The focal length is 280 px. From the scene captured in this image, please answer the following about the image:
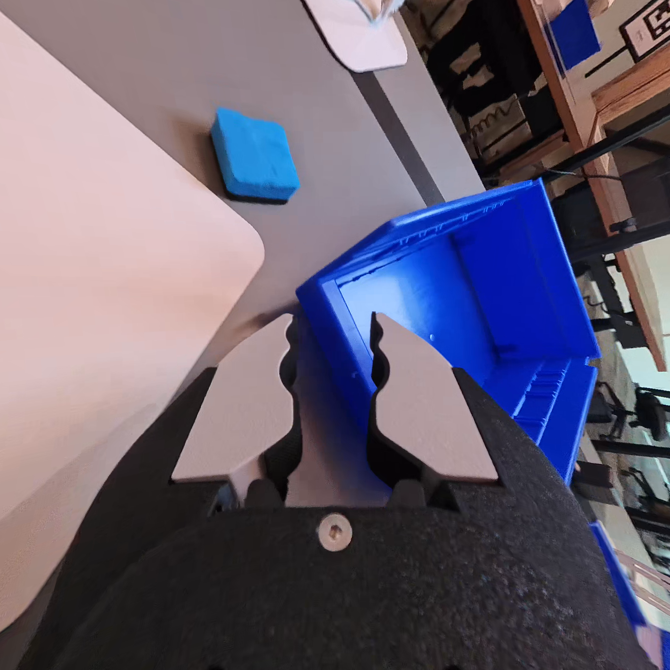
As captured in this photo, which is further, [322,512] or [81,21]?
[81,21]

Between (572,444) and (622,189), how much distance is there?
2211 mm

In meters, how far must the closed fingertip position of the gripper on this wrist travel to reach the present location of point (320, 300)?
0.030

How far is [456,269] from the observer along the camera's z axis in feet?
1.163

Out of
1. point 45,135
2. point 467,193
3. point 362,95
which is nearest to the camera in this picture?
point 45,135

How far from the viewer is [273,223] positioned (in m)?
0.212

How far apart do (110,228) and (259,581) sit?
0.590ft

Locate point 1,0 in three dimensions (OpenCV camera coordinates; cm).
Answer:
(-16.5, -16.6, 13.9)

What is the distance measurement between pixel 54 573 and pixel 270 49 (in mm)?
370

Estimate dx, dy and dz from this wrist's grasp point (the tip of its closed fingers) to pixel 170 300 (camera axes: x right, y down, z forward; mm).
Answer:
(-94, -11, 18)

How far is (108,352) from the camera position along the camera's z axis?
141 millimetres

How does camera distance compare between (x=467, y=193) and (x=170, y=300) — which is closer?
(x=170, y=300)

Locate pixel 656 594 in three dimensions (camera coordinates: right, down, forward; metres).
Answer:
(0.806, 0.650, 0.705)

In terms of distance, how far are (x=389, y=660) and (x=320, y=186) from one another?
0.273 metres

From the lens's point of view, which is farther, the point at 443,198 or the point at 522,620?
the point at 443,198

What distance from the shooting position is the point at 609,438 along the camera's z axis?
9.933 feet

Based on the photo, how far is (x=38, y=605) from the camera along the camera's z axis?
0.115 metres

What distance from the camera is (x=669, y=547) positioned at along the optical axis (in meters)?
3.203

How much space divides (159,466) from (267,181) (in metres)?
0.186

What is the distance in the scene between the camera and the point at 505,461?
0.212 ft

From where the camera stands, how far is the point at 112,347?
143mm

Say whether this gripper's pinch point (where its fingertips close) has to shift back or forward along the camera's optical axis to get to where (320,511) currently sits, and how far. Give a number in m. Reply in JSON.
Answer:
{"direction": "back", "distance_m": 0.092}

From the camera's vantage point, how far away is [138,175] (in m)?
0.163

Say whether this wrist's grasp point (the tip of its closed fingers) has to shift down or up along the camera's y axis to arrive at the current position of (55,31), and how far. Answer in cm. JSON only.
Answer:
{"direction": "up", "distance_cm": 15.5}

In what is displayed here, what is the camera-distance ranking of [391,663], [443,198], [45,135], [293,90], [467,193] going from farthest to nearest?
[467,193] → [443,198] → [293,90] → [45,135] → [391,663]

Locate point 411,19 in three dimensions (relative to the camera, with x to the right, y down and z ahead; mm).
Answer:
(557, -2291, 2043)
